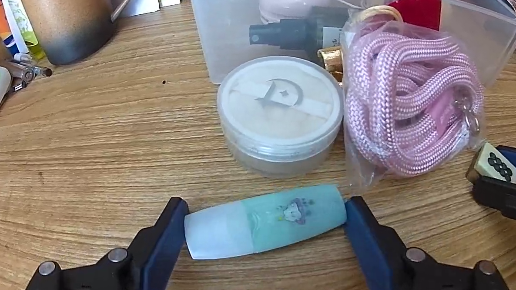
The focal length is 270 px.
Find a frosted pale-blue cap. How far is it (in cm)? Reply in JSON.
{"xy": [265, 226], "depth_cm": 10.6}
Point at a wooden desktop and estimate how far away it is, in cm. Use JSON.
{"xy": [94, 134], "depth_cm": 15.3}
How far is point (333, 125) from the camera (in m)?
0.122
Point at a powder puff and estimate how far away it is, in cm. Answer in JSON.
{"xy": [280, 121], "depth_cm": 12.3}
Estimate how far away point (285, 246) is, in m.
0.114
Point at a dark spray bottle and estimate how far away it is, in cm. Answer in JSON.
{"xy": [289, 35], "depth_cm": 15.1}
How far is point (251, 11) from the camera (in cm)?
13.4
